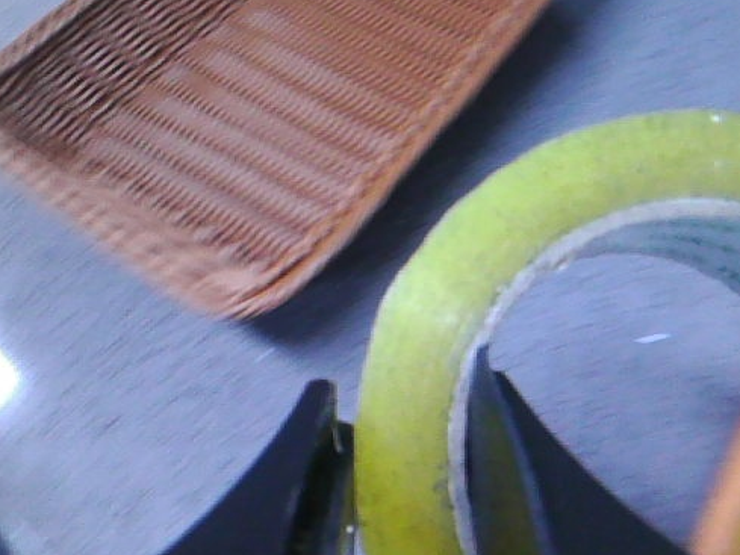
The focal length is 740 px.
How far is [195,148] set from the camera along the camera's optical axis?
1.436ft

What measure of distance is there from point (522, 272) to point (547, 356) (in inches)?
10.09

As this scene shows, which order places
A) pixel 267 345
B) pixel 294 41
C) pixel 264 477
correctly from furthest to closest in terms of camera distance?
pixel 294 41 > pixel 267 345 > pixel 264 477

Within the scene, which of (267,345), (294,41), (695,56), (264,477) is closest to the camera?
(264,477)

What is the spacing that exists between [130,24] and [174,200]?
0.395 ft

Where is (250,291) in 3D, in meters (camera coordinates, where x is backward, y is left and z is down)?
(-0.322, 0.051, 0.006)

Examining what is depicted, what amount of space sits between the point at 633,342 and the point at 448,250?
266 millimetres

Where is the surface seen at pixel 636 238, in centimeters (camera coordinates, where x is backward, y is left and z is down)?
(-11.8, -4.3, -0.6)

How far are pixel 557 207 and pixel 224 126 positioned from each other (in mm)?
365

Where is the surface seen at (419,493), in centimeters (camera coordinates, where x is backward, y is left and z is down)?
(-10.4, -0.7, 2.9)

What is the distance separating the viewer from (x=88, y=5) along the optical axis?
1.422ft

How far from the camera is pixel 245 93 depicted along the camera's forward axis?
1.486ft

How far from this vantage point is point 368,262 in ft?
1.281

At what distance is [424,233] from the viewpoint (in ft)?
1.292

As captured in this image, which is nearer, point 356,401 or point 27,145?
point 356,401

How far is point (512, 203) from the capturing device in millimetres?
107

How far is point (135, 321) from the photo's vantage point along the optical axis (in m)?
0.397

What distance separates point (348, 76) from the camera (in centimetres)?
44.6

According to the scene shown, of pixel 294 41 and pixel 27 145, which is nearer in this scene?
pixel 27 145

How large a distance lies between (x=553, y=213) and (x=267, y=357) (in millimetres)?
284

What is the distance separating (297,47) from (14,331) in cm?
23.2

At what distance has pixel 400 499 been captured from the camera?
0.104 metres
